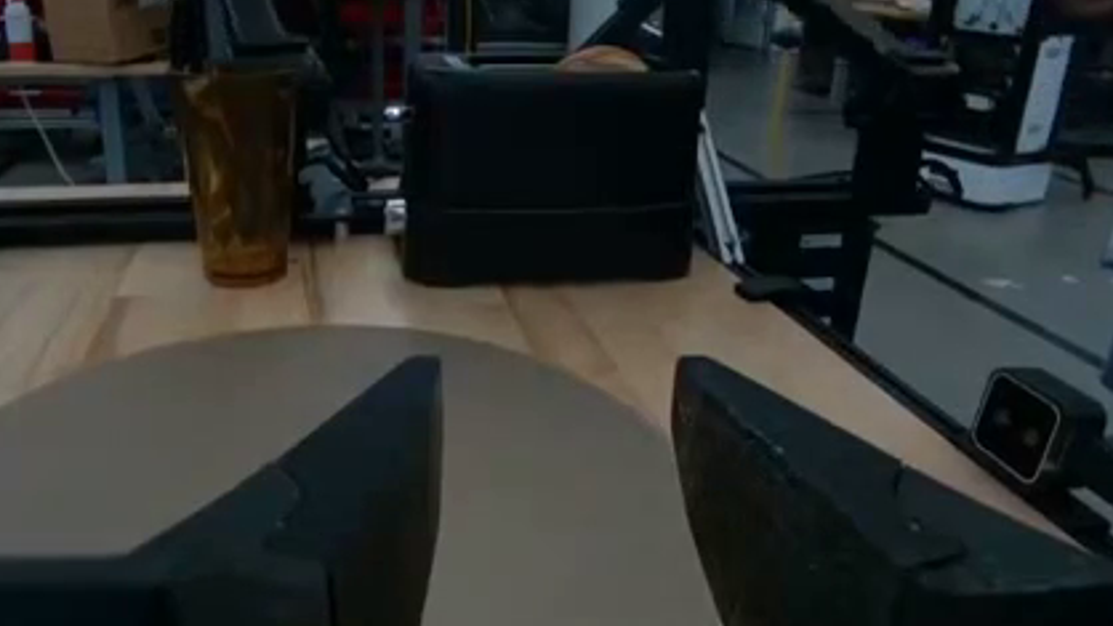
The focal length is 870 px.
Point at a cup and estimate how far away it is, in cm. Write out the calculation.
Position in the image: (232, 99)
Edge pixels: (229, 286), (236, 68)
Span in pixels = √((236 - 229)² + (286 - 68)²) = 218 px
Real span ≈ 16.2 cm
Depth = focal length × real span / span in pixels = 870 × 16.2 / 218 = 64.7 cm
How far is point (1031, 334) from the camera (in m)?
2.81
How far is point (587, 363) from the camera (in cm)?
54.6
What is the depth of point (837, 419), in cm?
49.1
